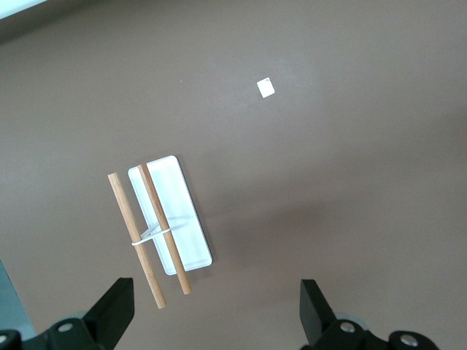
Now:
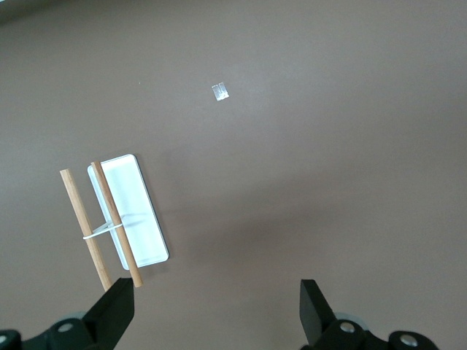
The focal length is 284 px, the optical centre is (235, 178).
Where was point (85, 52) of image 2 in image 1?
[125, 52]
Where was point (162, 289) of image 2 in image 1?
[205, 294]
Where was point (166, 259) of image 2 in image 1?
[210, 263]
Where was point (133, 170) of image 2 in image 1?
[175, 172]
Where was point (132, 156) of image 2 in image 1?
[174, 157]
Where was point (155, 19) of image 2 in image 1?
[197, 14]
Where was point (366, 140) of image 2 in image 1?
[423, 134]
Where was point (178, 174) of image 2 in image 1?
[222, 175]
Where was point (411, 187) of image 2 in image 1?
out of view
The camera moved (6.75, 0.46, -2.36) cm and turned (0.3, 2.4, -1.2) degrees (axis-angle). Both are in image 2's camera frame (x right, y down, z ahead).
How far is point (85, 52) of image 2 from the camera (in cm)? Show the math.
Same point in image 1: (125, 52)
Lens distortion: small
Corrected for the turn = (125, 52) rotated by (-0.3, -2.4, 1.2) degrees = (114, 49)
Shift in x = 114 − 85 = 29 px
Pixels from centre = 114 − 235 = -121 px
Depth = (focal length × move right − pixels from centre × move ahead) ÷ shift = (284 × 6.75 − (-121) × (-2.36)) ÷ 29 = (1917 − 285.56) ÷ 29 = 1631.44 ÷ 29 = 56.3 cm
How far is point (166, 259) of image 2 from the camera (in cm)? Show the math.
Same point in image 1: (210, 263)
Lens distortion: small
Corrected for the turn = (210, 263) rotated by (-0.3, -2.4, 1.2) degrees = (196, 264)
Shift in x = 196 − 166 = 30 px
Pixels from centre = 196 − 235 = -39 px
Depth = (focal length × move right − pixels from centre × move ahead) ÷ shift = (284 × 6.75 − (-39) × (-2.36)) ÷ 30 = (1917 − 92.04) ÷ 30 = 1824.96 ÷ 30 = 60.8 cm
